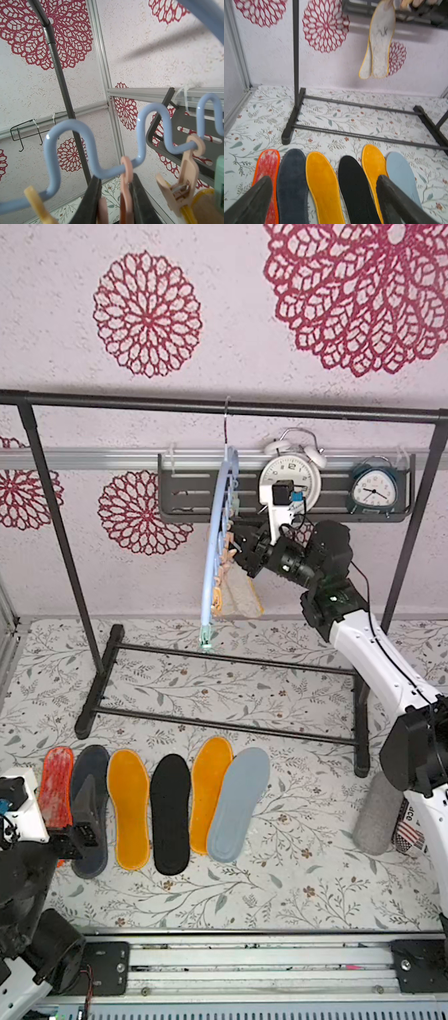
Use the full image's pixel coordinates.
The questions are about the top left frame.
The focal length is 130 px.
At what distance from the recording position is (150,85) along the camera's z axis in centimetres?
36.8

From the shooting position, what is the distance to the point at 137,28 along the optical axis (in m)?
0.35

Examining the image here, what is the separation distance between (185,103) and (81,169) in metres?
0.62

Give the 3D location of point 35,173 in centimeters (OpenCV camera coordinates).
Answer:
(-35.8, 26.7, 59.8)

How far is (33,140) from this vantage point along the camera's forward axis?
0.57 m

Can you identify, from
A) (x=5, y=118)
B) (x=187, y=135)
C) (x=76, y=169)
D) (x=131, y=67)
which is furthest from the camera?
(x=76, y=169)

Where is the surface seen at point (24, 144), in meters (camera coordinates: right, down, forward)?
(-0.385, 0.134, 0.561)

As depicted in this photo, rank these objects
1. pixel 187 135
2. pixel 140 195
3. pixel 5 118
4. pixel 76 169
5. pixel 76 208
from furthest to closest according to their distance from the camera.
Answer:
pixel 76 169, pixel 76 208, pixel 5 118, pixel 187 135, pixel 140 195

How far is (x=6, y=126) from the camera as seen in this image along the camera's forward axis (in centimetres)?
52.9

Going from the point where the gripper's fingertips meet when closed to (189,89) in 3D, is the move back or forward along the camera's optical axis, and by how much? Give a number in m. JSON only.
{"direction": "forward", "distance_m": 0.140}

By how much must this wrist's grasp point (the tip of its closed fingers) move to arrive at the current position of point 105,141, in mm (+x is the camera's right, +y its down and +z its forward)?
(-41, 107, 617)

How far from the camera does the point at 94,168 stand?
87mm

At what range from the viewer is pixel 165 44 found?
0.929 feet

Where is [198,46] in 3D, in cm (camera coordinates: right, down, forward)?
(15.9, -11.2, 22.2)

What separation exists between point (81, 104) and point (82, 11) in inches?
15.74

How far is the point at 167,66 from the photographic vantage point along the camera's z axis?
0.973ft

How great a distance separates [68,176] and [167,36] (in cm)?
70.2

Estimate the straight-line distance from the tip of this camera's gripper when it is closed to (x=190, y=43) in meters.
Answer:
0.27

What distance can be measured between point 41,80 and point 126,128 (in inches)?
17.11

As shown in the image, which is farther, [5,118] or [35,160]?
[35,160]

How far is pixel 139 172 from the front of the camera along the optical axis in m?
0.61

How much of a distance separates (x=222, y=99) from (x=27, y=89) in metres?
0.63

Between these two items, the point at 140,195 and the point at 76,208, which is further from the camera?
the point at 76,208

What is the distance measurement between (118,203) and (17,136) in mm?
497

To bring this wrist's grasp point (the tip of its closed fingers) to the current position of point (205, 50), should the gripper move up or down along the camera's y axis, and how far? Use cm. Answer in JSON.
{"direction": "up", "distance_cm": 14.9}

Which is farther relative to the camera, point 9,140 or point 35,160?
point 35,160

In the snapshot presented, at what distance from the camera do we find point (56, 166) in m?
0.09
